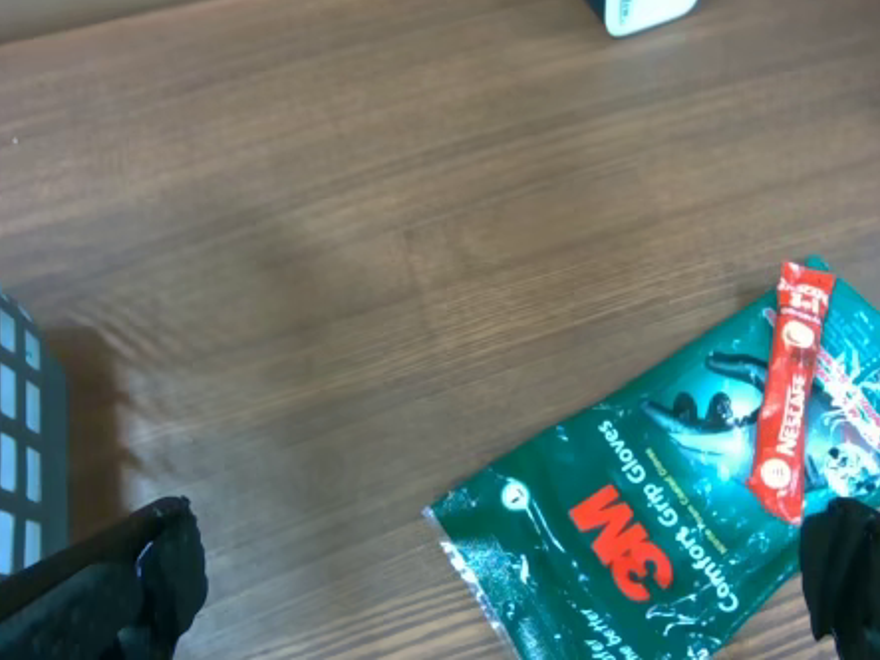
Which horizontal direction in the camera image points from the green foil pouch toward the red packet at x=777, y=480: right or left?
Right
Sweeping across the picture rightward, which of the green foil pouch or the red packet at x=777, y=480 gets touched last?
The red packet
